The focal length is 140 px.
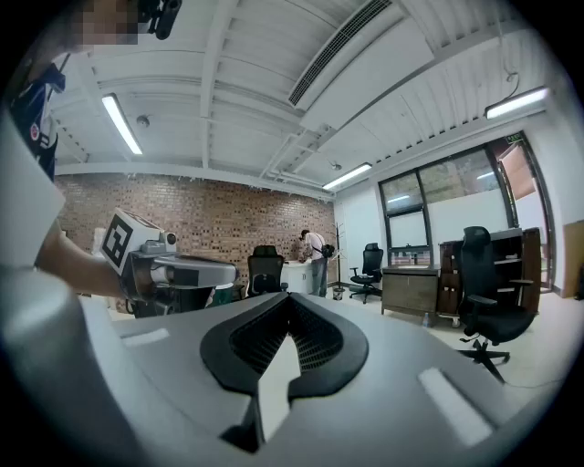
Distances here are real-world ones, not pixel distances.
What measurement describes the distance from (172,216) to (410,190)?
4.729m

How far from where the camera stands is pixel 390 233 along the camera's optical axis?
2777 mm

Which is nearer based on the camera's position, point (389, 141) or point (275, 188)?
point (389, 141)

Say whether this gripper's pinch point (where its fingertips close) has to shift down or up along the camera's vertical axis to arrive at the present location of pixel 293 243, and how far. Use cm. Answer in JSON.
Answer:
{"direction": "down", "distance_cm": 27.0}

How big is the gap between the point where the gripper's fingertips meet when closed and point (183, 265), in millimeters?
115

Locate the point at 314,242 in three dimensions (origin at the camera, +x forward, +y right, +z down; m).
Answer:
(2.635, 0.456, 0.252)

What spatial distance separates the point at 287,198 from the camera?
3264 mm

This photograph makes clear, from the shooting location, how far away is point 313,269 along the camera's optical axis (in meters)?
2.570

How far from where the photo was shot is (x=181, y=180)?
2.128 meters

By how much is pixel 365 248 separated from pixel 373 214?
0.804 meters

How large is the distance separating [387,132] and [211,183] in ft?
11.029

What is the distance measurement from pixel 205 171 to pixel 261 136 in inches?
51.17

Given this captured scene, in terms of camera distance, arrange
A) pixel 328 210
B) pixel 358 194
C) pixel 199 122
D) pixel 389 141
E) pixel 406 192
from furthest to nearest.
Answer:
1. pixel 328 210
2. pixel 358 194
3. pixel 406 192
4. pixel 389 141
5. pixel 199 122

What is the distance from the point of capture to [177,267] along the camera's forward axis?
0.408 feet

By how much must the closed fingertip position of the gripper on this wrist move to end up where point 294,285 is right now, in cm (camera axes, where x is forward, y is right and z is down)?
(242.8, 7.3, 104.1)

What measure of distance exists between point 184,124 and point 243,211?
1824 mm

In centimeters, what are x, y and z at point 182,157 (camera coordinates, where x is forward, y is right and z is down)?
(209.2, -212.1, -140.3)

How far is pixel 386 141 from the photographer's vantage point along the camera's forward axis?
2.006 meters

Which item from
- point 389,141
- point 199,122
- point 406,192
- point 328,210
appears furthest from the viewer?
point 328,210

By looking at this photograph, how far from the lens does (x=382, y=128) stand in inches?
67.29

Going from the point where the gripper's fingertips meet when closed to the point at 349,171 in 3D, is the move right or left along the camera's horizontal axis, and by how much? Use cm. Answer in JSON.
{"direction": "right", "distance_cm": 112.5}

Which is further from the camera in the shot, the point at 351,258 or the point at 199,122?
the point at 351,258

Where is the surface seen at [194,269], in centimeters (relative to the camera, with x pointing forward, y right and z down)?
(13.3, -10.8, 4.5)

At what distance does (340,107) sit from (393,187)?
8.021ft

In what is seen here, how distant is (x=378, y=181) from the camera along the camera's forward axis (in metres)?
2.969

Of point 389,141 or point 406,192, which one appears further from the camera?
point 406,192

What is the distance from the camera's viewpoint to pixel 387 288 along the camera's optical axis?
65.28 inches
